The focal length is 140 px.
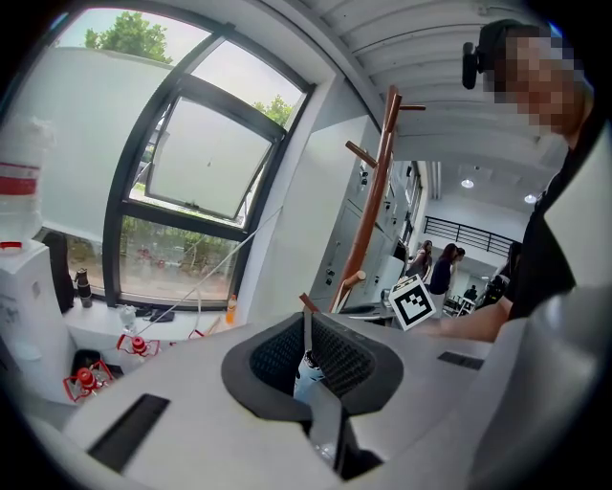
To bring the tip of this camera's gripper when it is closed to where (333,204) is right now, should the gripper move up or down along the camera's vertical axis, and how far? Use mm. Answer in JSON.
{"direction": "up", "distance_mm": 223}

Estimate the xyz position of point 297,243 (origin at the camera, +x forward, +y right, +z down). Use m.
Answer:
(0.709, -0.048, -0.002)

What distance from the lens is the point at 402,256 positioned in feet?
8.755

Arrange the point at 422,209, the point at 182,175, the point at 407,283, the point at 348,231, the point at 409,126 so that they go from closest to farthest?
1. the point at 407,283
2. the point at 348,231
3. the point at 182,175
4. the point at 409,126
5. the point at 422,209

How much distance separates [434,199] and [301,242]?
890.8 cm

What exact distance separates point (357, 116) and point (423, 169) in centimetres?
563.0

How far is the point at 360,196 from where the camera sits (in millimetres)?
644

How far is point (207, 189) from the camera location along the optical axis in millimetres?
978

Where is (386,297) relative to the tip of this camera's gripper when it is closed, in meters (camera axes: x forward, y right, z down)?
(0.163, 0.159, 0.059)

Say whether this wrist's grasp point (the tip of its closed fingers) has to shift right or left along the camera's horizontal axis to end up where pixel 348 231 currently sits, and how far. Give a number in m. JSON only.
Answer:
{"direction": "right", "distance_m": 0.181}

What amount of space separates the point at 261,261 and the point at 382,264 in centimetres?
99.2

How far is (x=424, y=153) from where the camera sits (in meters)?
1.439

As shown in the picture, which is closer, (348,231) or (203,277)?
(348,231)

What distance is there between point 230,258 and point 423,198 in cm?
799.1

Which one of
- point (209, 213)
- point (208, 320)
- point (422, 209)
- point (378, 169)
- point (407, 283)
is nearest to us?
point (407, 283)

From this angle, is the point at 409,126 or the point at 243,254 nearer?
the point at 243,254

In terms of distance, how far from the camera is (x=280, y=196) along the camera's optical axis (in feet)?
3.129

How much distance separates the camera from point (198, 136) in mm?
750

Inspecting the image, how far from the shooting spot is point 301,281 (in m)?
0.634

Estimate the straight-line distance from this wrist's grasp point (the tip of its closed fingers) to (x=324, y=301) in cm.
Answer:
62.4

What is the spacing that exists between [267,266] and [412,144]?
7.945 feet

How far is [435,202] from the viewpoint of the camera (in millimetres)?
5974

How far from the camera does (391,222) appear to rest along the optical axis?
105.0 cm

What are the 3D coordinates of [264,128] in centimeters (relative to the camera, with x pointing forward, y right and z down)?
(93.3, -33.9, -90.5)

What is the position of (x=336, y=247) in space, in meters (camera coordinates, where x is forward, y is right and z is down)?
(0.620, 0.124, 0.015)

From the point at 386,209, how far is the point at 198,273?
1470mm
